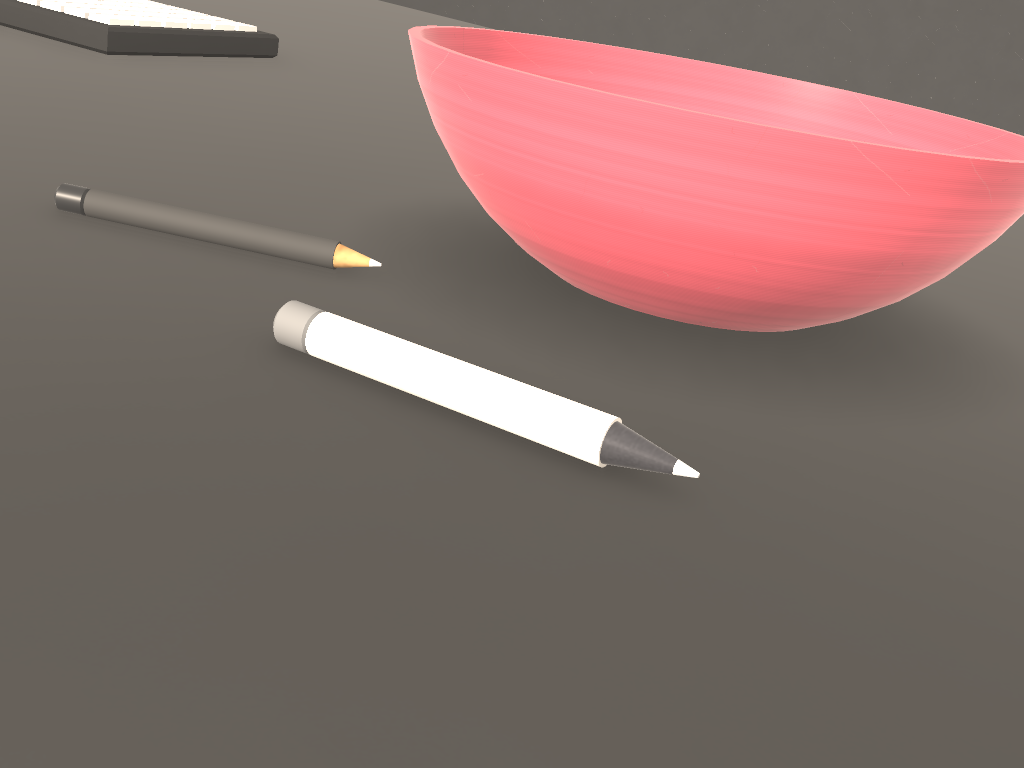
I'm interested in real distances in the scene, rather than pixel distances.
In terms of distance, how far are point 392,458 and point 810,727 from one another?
0.084m

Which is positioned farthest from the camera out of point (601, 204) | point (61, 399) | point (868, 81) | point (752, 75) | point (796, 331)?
point (868, 81)

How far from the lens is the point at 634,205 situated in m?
0.255

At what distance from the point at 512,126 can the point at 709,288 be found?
6.1 centimetres

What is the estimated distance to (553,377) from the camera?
0.244 m

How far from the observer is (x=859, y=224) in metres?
0.250

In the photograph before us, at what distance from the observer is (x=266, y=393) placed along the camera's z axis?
0.210 meters

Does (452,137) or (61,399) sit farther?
(452,137)

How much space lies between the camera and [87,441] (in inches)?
7.08

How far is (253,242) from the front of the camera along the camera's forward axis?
0.950 ft

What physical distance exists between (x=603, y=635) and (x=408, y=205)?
24.6 cm

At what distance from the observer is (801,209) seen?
246 mm

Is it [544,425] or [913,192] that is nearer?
[544,425]

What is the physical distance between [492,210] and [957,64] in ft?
8.672

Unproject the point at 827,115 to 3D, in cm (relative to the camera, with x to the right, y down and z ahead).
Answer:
(10.9, -9.3, 38.9)

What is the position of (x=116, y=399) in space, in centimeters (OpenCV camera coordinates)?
(-6.9, 0.3, 19.6)

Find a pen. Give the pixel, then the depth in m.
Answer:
(472, 390), 0.210 m

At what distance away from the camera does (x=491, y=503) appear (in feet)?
0.603
